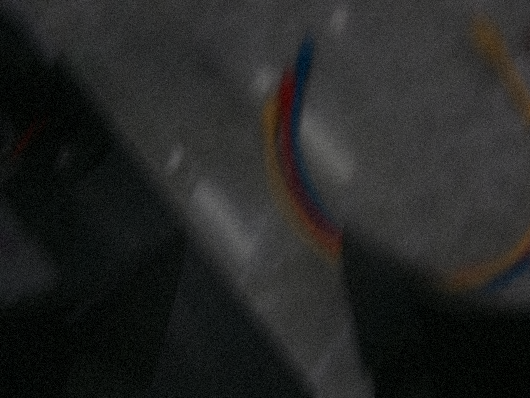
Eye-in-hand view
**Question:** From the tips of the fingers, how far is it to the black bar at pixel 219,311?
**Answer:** 14.6 cm.

